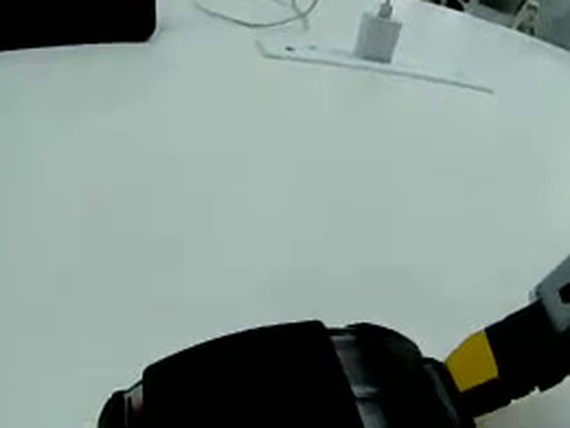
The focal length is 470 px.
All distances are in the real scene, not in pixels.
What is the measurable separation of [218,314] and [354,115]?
23.9 cm

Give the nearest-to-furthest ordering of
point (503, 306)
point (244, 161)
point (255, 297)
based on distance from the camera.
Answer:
point (255, 297)
point (503, 306)
point (244, 161)

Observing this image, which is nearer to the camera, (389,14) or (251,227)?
(251,227)

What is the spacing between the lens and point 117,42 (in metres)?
0.42

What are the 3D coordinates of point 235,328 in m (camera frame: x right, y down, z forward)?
(-0.020, 0.047, 0.187)

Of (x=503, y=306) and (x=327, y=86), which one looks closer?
(x=503, y=306)

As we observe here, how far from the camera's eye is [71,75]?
34.4 cm

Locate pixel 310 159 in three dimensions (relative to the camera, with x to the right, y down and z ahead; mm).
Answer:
(16, -36, 305)

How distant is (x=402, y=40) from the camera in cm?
63.4

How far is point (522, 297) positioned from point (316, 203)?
130 millimetres

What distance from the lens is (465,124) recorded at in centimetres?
42.0

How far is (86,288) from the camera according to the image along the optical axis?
0.19 metres

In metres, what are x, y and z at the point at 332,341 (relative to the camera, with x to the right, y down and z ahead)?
(0.009, 0.024, 0.084)

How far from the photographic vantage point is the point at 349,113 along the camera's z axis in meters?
0.38

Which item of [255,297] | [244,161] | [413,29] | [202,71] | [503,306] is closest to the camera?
[255,297]

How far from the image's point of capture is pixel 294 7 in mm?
646

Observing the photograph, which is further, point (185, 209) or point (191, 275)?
point (185, 209)

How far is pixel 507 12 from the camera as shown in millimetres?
2592

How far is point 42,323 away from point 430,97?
41.7cm

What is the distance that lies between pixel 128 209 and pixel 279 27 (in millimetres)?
396

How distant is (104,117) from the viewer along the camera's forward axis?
0.985 ft

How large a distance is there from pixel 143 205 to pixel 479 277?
186 millimetres

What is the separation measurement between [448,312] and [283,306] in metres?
0.08
